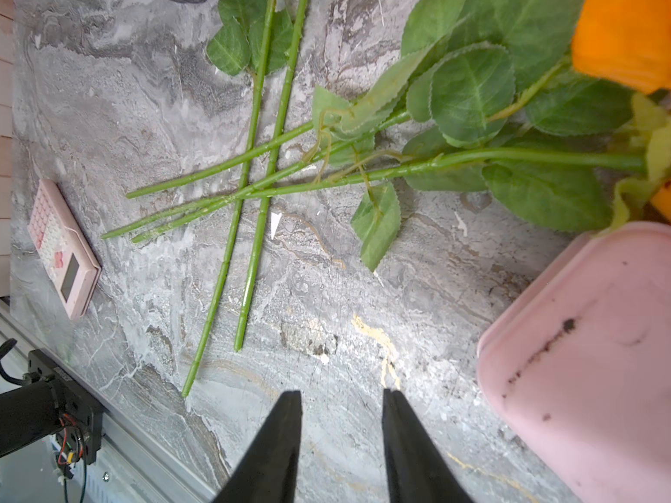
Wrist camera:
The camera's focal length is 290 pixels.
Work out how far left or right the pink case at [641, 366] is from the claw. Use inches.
Right by 4.0 inches

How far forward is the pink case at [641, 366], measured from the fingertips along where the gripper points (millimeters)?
Around 10 millimeters

